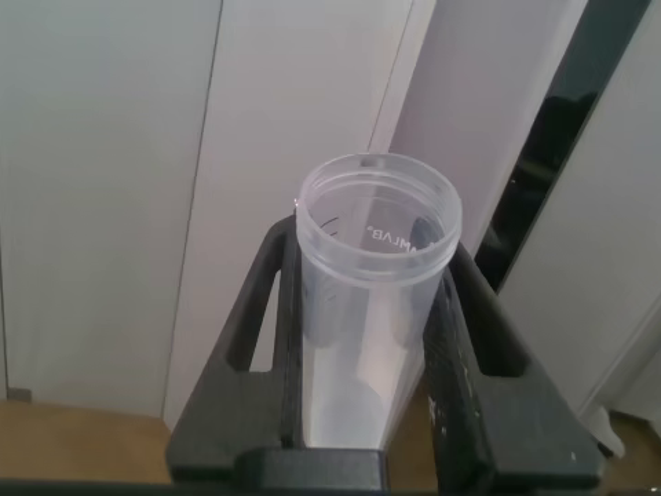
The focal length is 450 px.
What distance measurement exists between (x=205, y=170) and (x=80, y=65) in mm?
285

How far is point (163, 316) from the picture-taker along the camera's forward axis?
1060 mm

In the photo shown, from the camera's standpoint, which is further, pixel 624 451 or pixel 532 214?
pixel 624 451

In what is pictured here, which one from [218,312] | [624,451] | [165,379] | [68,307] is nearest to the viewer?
[218,312]

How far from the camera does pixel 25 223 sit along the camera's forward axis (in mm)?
926

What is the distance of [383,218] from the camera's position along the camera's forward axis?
12.0cm

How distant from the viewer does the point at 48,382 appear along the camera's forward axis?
1.124 meters

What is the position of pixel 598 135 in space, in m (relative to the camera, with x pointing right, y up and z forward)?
(0.624, 0.261, 1.048)

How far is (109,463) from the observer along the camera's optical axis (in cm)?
105.7

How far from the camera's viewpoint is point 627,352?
1306 millimetres

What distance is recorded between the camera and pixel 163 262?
3.269 ft

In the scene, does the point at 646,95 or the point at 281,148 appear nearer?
the point at 281,148

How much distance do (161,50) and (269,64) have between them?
22.5cm

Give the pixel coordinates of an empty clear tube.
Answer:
(369,317)

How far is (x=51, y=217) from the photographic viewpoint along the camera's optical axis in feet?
3.034

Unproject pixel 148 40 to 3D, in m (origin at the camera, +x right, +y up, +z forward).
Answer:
(-0.328, 0.372, 0.794)

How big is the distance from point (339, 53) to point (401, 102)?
11.8cm

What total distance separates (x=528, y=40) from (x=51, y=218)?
0.959 m
